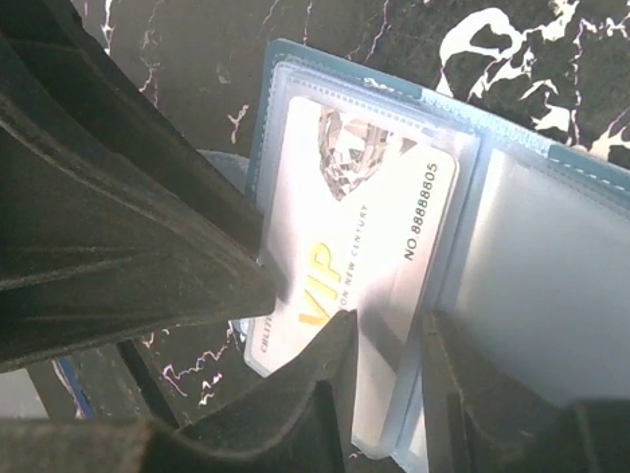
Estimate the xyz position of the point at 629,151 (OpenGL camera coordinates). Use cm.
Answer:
(6.5, 1.8, -11.3)

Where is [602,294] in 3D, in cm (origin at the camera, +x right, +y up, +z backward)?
(6.0, -1.2, -11.4)

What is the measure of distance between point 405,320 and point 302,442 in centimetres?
7.7

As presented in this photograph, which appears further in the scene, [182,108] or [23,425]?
[182,108]

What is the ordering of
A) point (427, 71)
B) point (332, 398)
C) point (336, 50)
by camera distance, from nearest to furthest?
point (332, 398), point (427, 71), point (336, 50)

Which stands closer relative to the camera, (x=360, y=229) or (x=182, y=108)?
(x=360, y=229)

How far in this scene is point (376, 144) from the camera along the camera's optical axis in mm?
146

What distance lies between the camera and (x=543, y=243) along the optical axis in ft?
0.401

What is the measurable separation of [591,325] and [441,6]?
0.277ft

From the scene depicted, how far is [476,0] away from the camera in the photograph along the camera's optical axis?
134 millimetres

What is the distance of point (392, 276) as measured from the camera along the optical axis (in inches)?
5.88

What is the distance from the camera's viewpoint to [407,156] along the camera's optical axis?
0.140 meters

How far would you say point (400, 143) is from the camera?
0.463ft

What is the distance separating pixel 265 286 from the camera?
0.163 m

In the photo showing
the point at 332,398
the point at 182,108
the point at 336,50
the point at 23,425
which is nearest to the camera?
the point at 23,425

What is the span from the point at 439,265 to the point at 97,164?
0.080m

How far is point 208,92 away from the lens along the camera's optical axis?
220mm

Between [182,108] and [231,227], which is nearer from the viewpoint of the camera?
[231,227]

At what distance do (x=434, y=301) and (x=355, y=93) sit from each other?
0.057 meters

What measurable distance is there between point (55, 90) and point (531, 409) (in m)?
0.134

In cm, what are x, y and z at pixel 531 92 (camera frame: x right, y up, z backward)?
(4.9, 3.3, -12.7)

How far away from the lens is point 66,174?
0.132 meters
